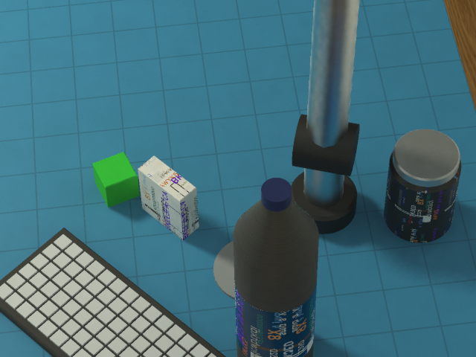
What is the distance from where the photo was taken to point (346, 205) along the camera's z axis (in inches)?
68.36

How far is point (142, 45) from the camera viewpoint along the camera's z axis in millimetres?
1947

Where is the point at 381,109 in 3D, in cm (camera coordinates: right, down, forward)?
(18.8, -9.0, 187.2)

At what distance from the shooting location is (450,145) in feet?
5.49

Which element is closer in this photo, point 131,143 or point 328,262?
point 328,262

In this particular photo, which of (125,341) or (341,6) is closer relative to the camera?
(341,6)

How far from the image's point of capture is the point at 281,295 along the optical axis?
1481 mm

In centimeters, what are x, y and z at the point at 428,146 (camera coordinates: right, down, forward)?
(22.1, -3.8, 167.2)

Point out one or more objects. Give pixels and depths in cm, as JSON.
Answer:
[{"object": "bottle", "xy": [275, 276], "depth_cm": 145.1}, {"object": "jar", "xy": [422, 185], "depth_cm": 165.2}]

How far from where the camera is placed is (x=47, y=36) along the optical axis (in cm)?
196.1

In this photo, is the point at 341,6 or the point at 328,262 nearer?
the point at 341,6

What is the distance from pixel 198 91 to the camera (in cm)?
189.6

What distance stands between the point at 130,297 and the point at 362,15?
55.3 centimetres

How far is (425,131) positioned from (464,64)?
3.703ft

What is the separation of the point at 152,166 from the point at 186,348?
0.741ft

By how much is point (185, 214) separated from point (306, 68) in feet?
1.04

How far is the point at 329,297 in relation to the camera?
169.9 cm

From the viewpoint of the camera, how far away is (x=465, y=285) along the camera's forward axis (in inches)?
67.17
